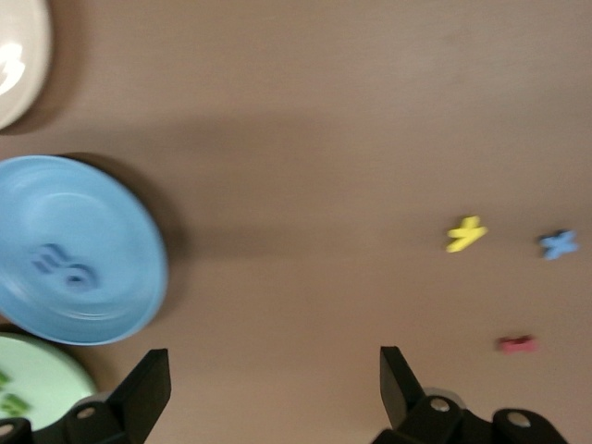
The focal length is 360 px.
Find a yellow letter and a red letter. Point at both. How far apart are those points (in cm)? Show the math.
Yellow letter: at (464, 234), depth ≈ 33.0 cm
Red letter: at (517, 345), depth ≈ 36.9 cm
Difference in the image plane ≈ 13.8 cm
Depth difference = 36.9 - 33.0 = 3.9 cm
Distance = sqrt(difference in the image plane^2 + depth difference^2) = sqrt(13.8^2 + 3.9^2) = 14.3 cm
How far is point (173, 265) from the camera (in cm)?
36.5
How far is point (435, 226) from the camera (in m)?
0.337
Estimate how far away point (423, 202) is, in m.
0.330
